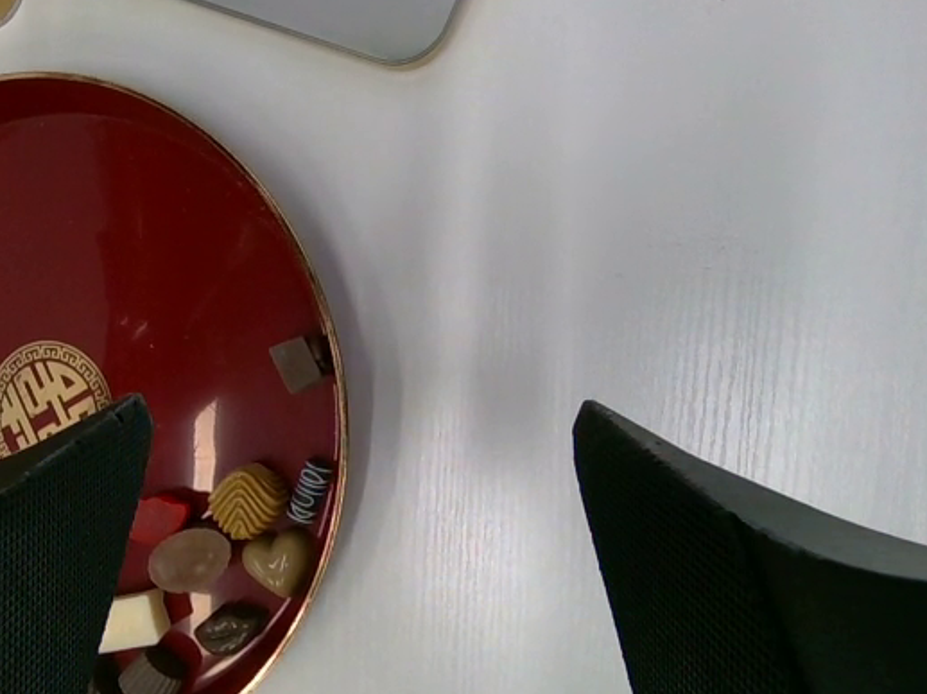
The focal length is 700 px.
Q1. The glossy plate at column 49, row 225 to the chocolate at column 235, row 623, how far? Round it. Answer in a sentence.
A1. The vector from the glossy plate at column 49, row 225 to the chocolate at column 235, row 623 has a length of 20 centimetres.

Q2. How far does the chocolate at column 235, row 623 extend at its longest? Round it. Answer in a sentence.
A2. The physical length of the chocolate at column 235, row 623 comes to roughly 3 centimetres.

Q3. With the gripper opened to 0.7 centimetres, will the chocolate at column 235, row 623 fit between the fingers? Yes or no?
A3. No.

